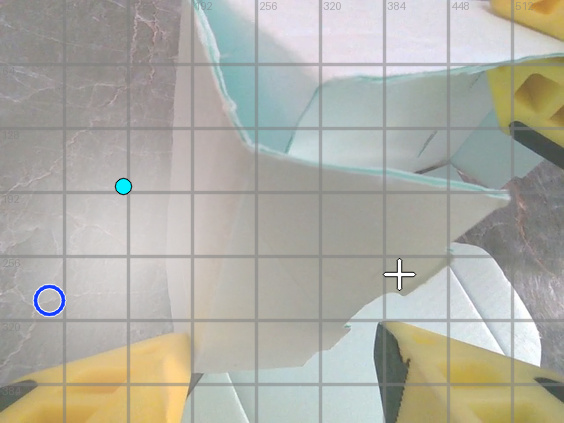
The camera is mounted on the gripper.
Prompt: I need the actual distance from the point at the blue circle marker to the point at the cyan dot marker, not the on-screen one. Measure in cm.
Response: ~5.1 centimetres

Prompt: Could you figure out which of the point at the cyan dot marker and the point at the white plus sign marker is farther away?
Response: The point at the cyan dot marker

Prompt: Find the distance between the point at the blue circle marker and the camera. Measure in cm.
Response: ~11.8 centimetres

